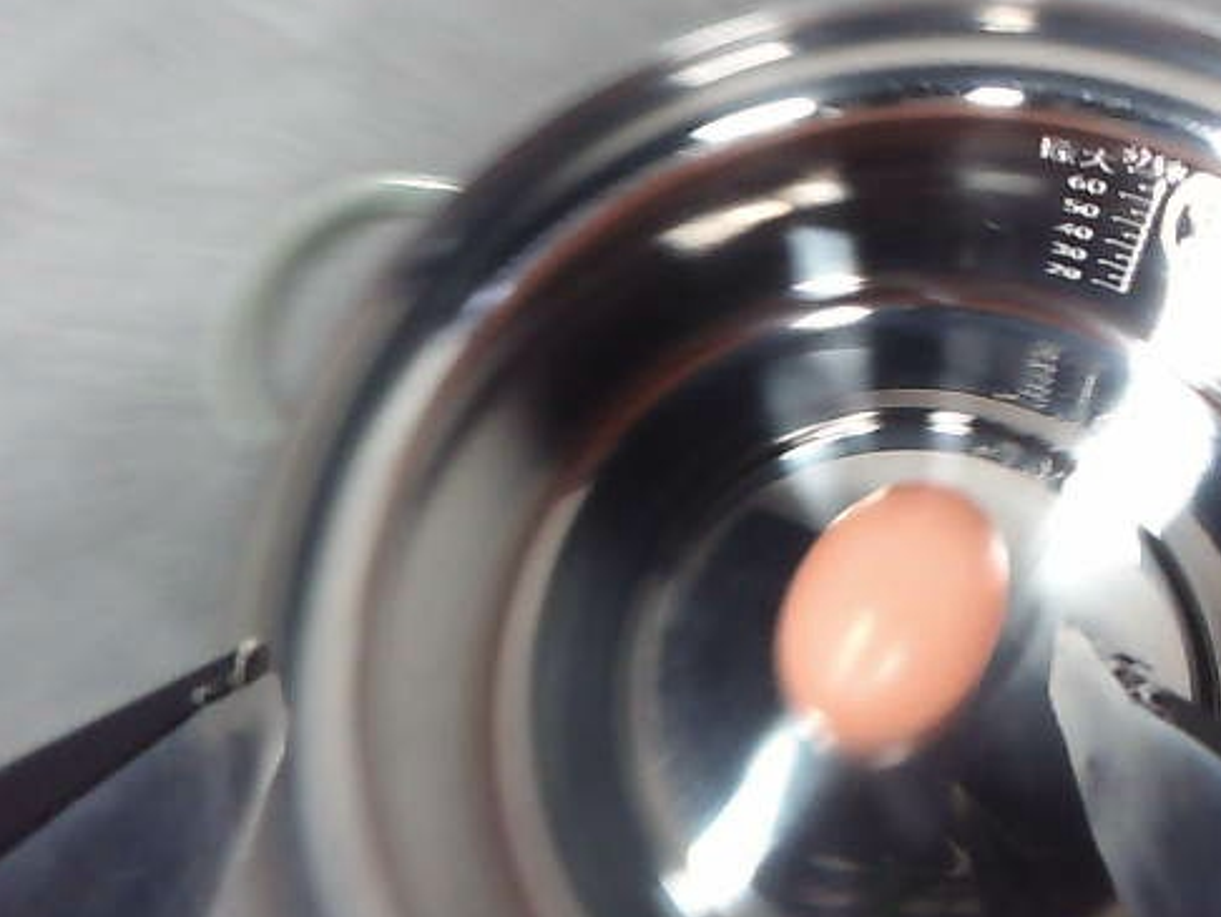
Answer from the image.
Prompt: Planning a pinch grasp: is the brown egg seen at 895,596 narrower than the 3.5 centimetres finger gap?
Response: No

